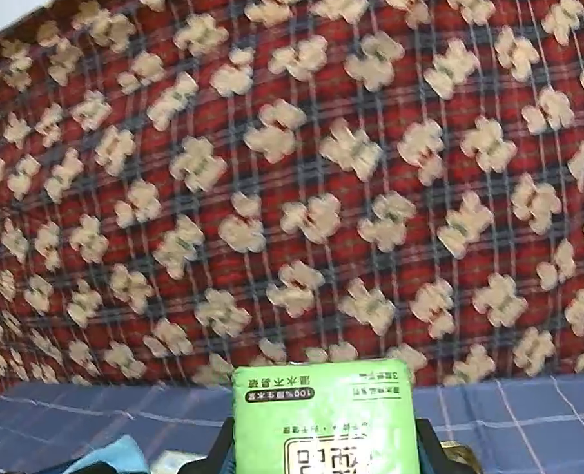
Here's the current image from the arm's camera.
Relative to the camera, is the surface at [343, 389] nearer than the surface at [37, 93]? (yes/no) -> yes
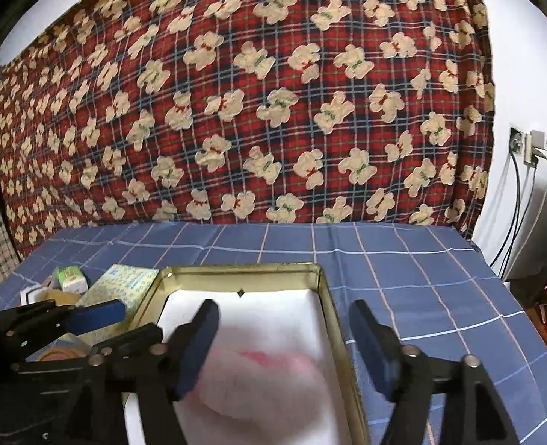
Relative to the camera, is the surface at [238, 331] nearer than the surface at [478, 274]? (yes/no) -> yes
